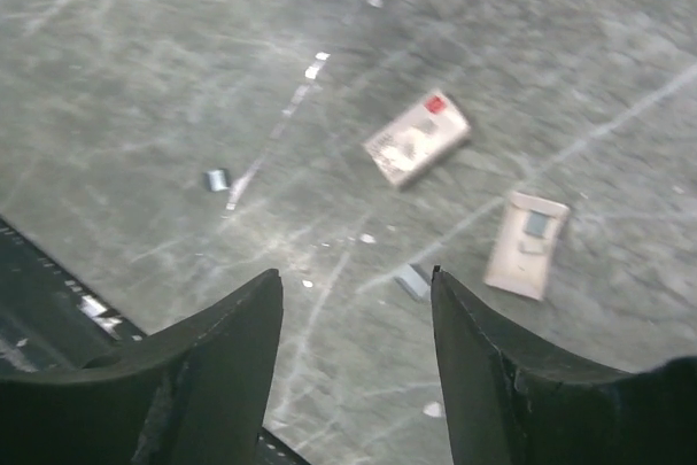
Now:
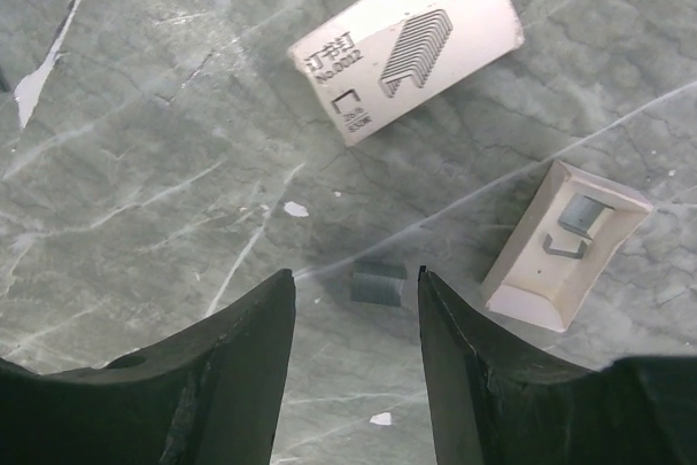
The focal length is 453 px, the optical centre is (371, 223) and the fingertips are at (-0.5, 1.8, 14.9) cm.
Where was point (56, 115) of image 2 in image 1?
[249, 197]
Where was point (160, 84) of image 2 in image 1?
[301, 175]
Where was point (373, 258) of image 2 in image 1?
[414, 267]
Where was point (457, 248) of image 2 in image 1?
[465, 256]
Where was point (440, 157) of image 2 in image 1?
[445, 200]
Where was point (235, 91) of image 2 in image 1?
[337, 175]
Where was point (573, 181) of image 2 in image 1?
[523, 204]
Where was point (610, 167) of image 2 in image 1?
[545, 196]
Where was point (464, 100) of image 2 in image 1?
[453, 168]
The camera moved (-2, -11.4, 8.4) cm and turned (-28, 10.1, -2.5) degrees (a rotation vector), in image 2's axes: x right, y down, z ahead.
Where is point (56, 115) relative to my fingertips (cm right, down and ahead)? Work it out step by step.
Same point in image 1: (249, 197)
Lens distortion: small
Corrected for the turn = (249, 197) rotated by (28, -10.1, 2.5) degrees = (132, -75)
Disparity in y = -75 - 115 = -190 px
Pixels from centre = -75 - 223 = -298 px
Depth = (focal length * move down - pixels from centre * move ahead) / disparity = (453 * (-11.4) - (-298) * 8.4) / (-190) = (-5164.2 - (-2503.2)) / (-190) = -2661 / (-190) = 14.0 cm
Right of the camera = (x - centre x) * depth / focal length = (56 - 371) * 14.0 / 453 = -9.7 cm
Down from the camera = (y - centre y) * depth / focal length = (115 - 223) * 14.0 / 453 = -3.3 cm
From the fingertips = (right, down, depth) - fingertips = (-9.7, -3.3, 14.0) - (-0.5, 1.8, 14.9) = (-9.2, -5.1, -0.9) cm
Would the fingertips close on that exact spot? no
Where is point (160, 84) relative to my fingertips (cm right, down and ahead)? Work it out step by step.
Same point in image 1: (301, 175)
Lens distortion: small
Corrected for the turn = (301, 175) rotated by (28, -10.1, 2.5) degrees = (199, -100)
Disparity in y = -100 - 84 = -184 px
Pixels from centre = -100 - 223 = -323 px
Depth = (focal length * move down - pixels from centre * move ahead) / disparity = (453 * (-11.4) - (-323) * 8.4) / (-184) = (-5164.2 - (-2713.2)) / (-184) = -2451 / (-184) = 13.3 cm
Right of the camera = (x - centre x) * depth / focal length = (160 - 371) * 13.3 / 453 = -6.2 cm
Down from the camera = (y - centre y) * depth / focal length = (84 - 223) * 13.3 / 453 = -4.1 cm
From the fingertips = (right, down, depth) - fingertips = (-6.2, -4.1, 13.3) - (-0.5, 1.8, 14.9) = (-5.7, -5.9, -1.6) cm
Would the fingertips close on that exact spot? no
